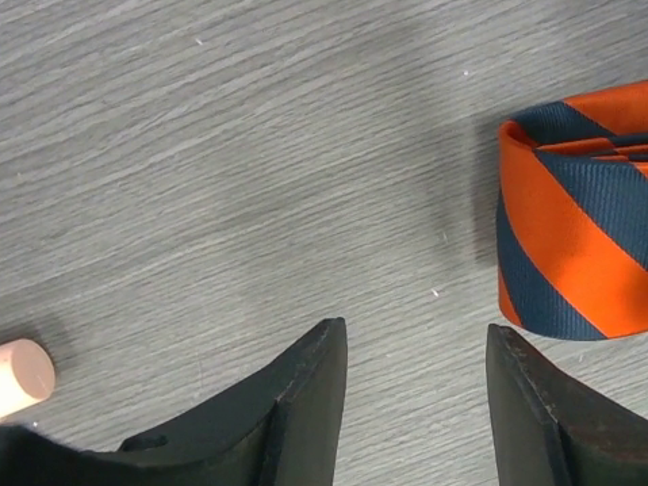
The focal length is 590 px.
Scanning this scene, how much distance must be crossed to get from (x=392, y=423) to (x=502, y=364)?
149 millimetres

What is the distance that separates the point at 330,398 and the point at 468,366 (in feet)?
0.424

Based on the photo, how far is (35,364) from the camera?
242 mm

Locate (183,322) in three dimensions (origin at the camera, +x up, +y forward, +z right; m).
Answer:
(-0.032, 0.246, -0.055)

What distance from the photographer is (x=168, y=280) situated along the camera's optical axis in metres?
0.243

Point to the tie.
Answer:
[620,228]

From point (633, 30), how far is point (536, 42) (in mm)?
37

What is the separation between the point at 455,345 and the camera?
0.779 ft

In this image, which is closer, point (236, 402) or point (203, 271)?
point (236, 402)

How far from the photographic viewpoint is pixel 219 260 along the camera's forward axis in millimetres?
239

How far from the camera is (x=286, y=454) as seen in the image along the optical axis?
85 mm

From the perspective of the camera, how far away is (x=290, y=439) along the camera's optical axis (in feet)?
0.287

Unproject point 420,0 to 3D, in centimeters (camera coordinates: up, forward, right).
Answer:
(8.7, 21.0, 3.5)

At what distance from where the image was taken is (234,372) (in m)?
0.249

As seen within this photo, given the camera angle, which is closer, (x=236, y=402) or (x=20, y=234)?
(x=236, y=402)

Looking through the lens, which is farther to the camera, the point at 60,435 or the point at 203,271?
the point at 60,435

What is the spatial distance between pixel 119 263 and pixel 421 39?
0.143 meters

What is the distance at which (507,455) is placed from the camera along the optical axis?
0.104 meters
